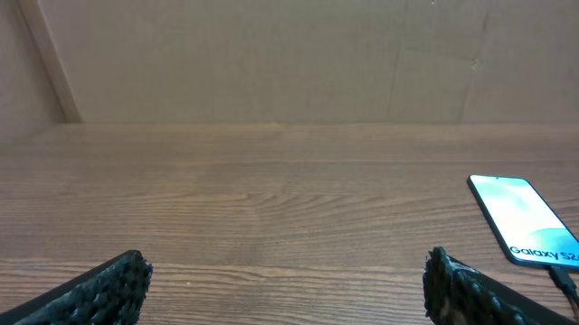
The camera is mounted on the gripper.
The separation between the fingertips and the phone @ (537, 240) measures 34.7 cm.
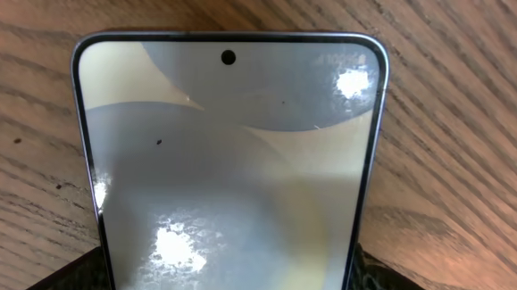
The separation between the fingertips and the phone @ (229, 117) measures 5.0 cm.
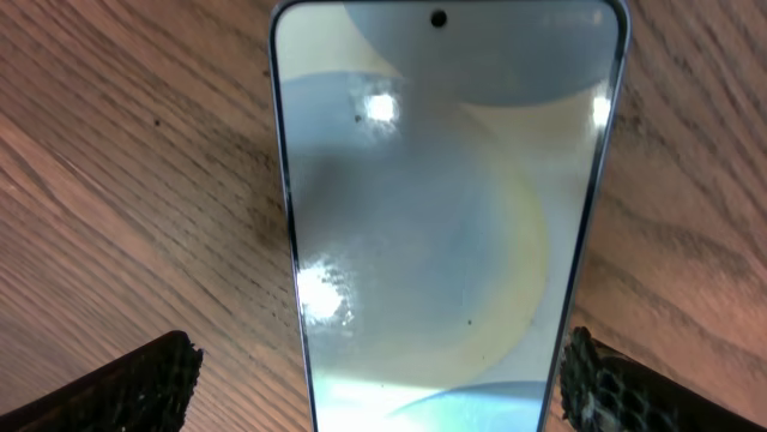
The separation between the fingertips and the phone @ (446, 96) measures 6.3 cm.
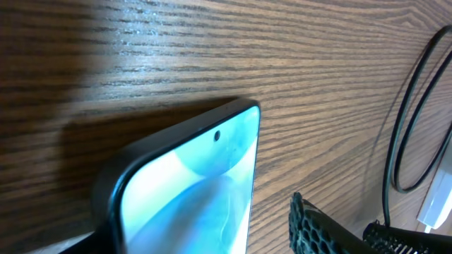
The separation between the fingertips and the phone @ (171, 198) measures 3.2 cm.
